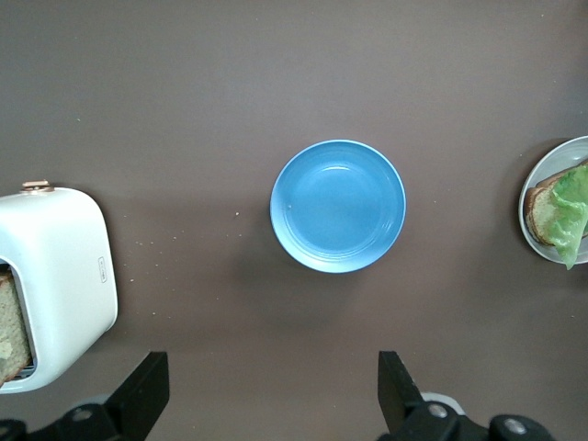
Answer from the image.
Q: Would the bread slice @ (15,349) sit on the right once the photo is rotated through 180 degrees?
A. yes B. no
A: A
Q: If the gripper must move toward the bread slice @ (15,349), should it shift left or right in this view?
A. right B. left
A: B
